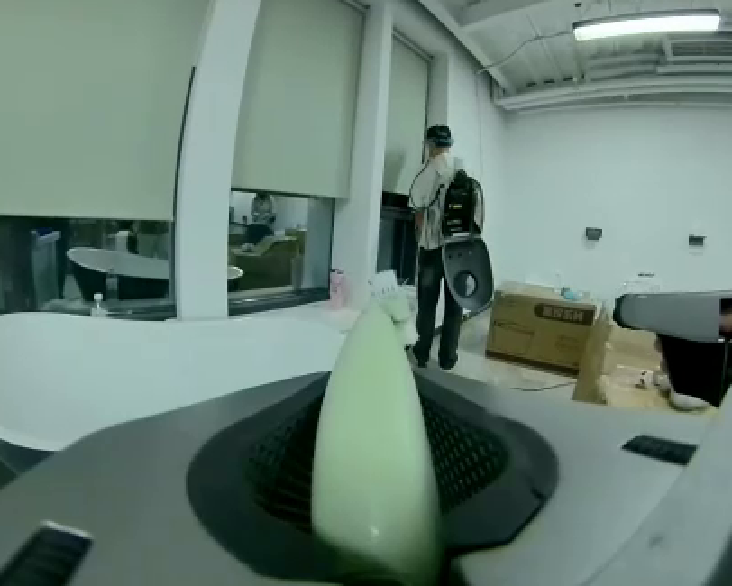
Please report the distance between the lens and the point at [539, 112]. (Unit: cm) The camera is 242.5 cm from the point at [539, 112].
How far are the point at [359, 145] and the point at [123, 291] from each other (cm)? Approximately 160.5 cm.
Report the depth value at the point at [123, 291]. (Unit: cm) Maybe 118.3 cm.
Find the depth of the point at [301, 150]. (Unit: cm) Roughly 134.5 cm from the viewpoint.
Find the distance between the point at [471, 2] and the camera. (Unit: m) About 1.312 m from the camera.
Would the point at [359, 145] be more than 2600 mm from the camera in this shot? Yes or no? No.
